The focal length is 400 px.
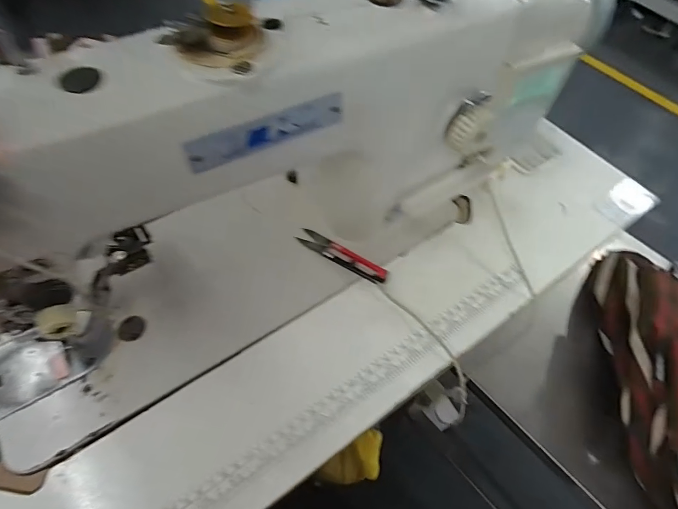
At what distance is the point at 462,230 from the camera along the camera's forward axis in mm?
437

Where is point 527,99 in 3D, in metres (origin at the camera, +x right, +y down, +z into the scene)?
(0.176, -0.145, 0.376)

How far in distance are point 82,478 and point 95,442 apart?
2.4 cm

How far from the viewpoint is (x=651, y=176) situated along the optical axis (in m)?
1.589

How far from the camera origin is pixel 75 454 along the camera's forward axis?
30.5cm

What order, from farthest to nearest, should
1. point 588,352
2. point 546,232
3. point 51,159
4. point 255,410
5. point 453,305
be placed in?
point 588,352
point 546,232
point 453,305
point 255,410
point 51,159

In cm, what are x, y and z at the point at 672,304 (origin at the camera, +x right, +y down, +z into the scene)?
(45.8, 6.8, 55.1)

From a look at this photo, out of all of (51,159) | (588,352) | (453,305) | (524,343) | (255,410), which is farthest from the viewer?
(524,343)

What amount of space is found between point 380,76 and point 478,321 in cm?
23.6

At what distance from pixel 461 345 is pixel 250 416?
19.4 centimetres

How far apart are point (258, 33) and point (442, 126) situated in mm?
172

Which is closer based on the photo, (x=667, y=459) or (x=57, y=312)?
(x=57, y=312)

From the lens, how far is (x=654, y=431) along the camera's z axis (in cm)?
50.0

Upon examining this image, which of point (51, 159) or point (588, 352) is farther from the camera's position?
point (588, 352)

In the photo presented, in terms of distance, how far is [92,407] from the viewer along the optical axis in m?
0.322

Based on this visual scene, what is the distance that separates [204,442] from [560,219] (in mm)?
429

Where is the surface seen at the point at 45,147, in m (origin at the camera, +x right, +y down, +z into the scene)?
(-0.169, -0.061, 0.231)

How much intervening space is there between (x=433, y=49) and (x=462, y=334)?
0.788 feet

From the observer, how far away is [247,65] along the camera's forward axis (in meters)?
0.221

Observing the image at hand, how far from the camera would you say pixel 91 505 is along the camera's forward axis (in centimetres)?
28.9

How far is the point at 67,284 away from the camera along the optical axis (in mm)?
246

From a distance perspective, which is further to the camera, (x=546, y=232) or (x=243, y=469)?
(x=546, y=232)

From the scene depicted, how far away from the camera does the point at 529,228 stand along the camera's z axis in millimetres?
445
